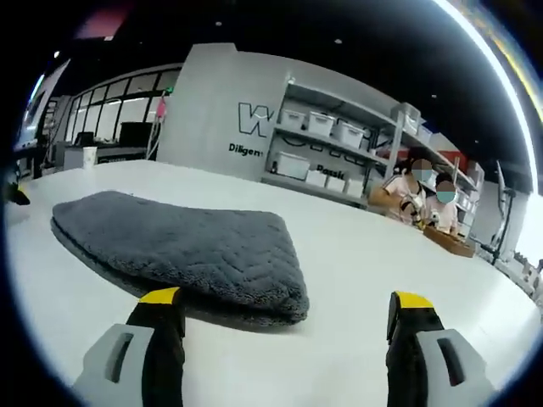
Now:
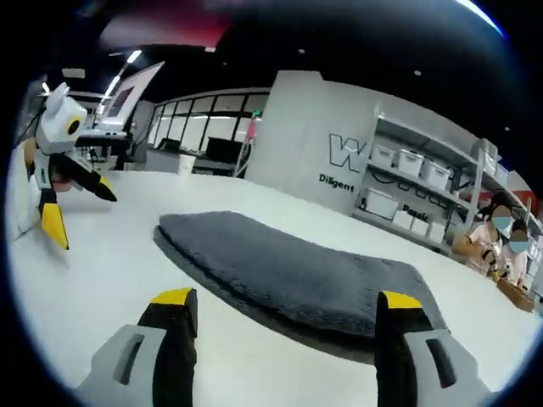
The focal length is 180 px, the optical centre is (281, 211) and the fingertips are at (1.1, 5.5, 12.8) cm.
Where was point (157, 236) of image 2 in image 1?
[53, 227]
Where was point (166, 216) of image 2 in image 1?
[56, 206]
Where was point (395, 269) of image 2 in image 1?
[247, 218]
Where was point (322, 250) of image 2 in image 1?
[176, 211]
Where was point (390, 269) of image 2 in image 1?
[242, 219]
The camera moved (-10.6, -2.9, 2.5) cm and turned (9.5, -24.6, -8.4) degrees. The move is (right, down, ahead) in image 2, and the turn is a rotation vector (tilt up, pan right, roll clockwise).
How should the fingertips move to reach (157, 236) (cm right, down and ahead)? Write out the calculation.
In image 1: (53, 227)
Lens distortion: too large to triangulate
Estimated depth: about 18.1 cm
Right of the camera: about -15.3 cm
Down from the camera: about 3.1 cm
Offset = (right, down, depth) - fingertips = (-15.3, 3.1, 18.1) - (1.1, 5.5, 12.8) = (-16.4, -2.4, 5.3) cm
Would closing now pinch that exact spot? no
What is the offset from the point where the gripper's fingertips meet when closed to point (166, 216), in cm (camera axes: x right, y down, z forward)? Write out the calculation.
In image 1: (56, 206)
Lens distortion: too large to triangulate
Estimated depth: about 19.7 cm
Right of the camera: about -14.9 cm
Down from the camera: about 0.7 cm
Offset = (right, down, depth) - fingertips = (-14.9, 0.7, 19.7) - (1.1, 5.5, 12.8) = (-16.0, -4.8, 6.9) cm
Would closing now pinch that exact spot? no
